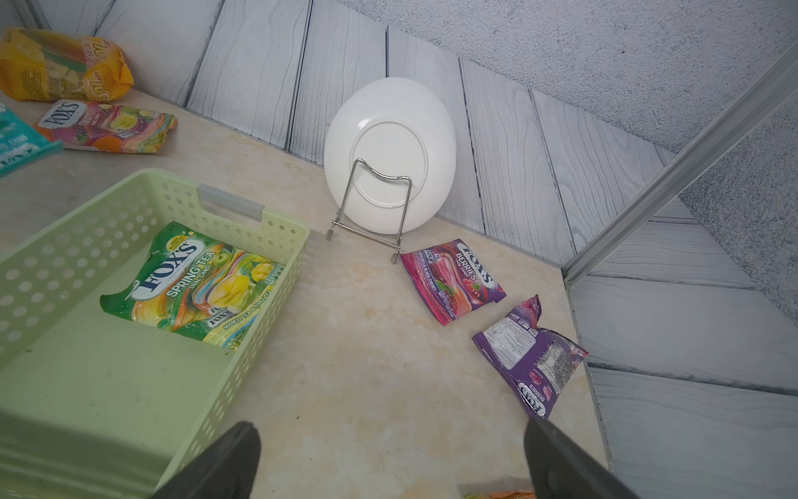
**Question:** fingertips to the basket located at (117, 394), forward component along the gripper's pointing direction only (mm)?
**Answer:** 119 mm

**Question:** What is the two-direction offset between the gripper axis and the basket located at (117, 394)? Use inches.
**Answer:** Left 10.2 in, then down 5.0 in

